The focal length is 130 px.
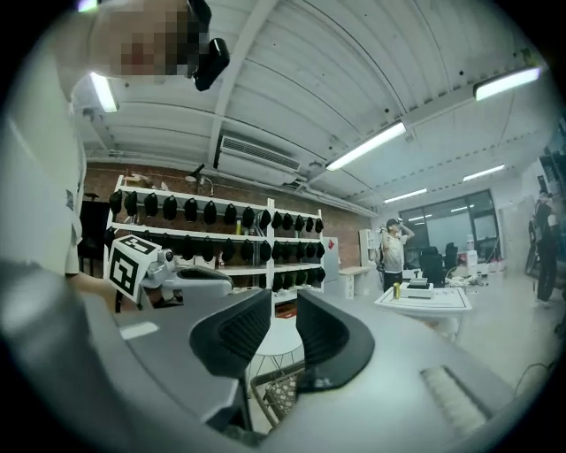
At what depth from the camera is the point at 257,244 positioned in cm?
222.6

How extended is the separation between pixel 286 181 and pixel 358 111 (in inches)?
64.00

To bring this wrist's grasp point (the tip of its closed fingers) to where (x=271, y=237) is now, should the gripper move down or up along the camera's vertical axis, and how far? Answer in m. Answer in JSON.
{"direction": "down", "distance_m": 0.107}

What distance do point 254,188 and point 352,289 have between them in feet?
10.185

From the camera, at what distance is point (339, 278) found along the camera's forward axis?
2655 mm

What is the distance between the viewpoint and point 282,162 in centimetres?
197.7

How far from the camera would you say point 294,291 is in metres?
1.935

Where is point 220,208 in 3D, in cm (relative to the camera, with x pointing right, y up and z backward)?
(-89.9, 24.0, -171.7)

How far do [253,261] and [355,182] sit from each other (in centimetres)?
302.7

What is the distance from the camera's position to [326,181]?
3.116 metres

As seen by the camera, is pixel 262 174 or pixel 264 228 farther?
pixel 262 174

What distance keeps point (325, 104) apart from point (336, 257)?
2.477 meters

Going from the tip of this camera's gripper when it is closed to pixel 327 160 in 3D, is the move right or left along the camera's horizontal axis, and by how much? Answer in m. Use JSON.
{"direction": "right", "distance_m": 0.794}

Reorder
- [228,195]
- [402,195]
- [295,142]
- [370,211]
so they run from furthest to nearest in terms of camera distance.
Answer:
1. [370,211]
2. [402,195]
3. [228,195]
4. [295,142]

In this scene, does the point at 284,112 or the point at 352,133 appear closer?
the point at 284,112

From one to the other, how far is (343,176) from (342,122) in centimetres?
152.2

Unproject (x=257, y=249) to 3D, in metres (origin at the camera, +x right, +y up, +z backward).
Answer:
(-0.479, -0.400, -2.224)

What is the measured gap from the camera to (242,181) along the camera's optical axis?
2259mm

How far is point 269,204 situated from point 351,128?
1615 millimetres

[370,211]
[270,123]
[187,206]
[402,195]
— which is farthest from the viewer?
[370,211]

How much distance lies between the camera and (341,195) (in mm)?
3941

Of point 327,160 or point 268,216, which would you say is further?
point 327,160

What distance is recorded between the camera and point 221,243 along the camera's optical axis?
6.474ft

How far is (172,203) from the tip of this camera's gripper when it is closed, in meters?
1.627

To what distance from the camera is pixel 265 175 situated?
88.47 inches

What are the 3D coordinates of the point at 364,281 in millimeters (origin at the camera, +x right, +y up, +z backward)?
(2064, -1467, -3025)

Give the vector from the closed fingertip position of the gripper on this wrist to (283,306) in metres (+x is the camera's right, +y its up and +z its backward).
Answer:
(-0.033, -1.325, -1.952)
